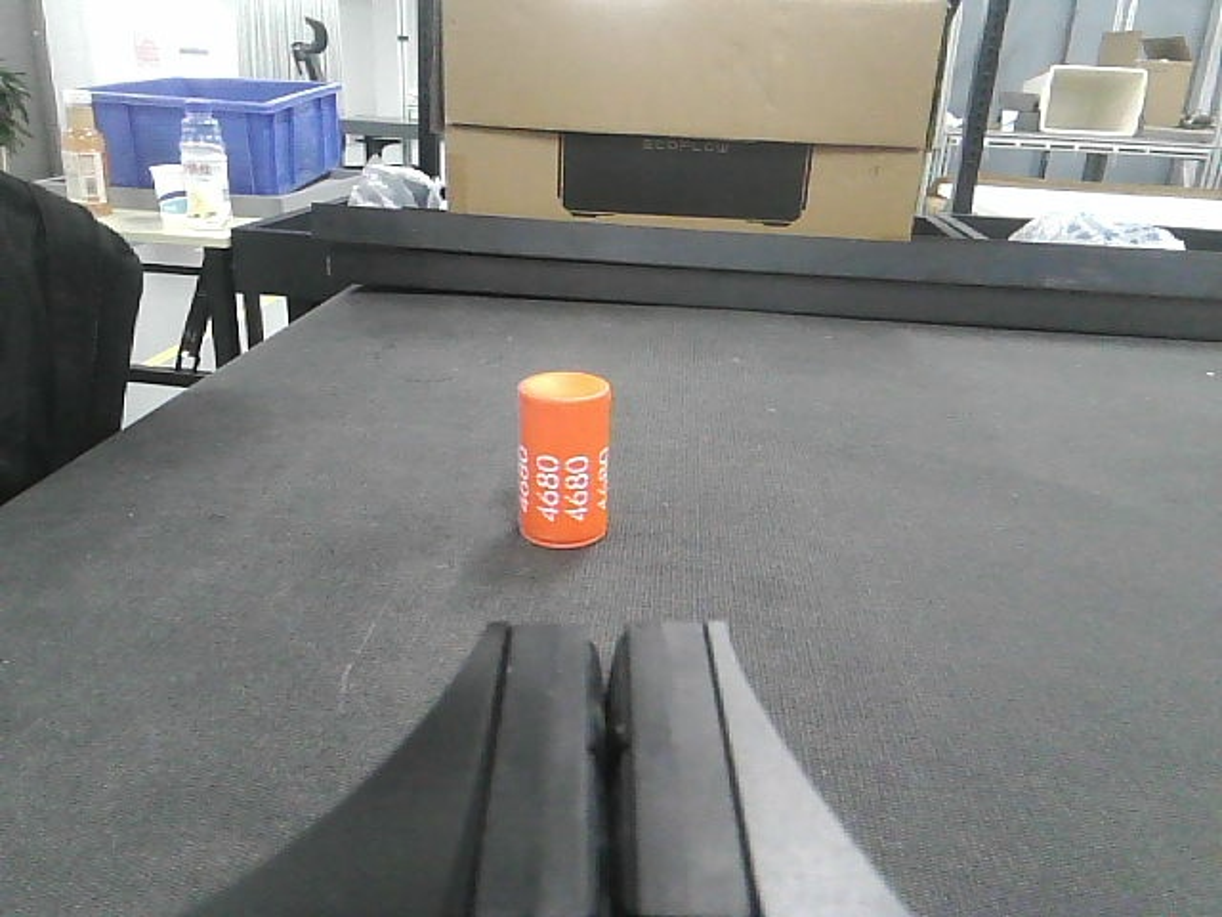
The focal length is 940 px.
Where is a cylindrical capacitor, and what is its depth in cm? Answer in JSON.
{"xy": [566, 459], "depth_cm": 44.4}
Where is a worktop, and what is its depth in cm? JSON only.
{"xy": [917, 572], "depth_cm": 46.0}
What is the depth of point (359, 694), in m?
0.354
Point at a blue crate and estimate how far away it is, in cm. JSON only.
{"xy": [287, 140], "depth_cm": 153.3}
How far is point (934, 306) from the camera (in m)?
0.900
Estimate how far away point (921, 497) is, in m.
0.541
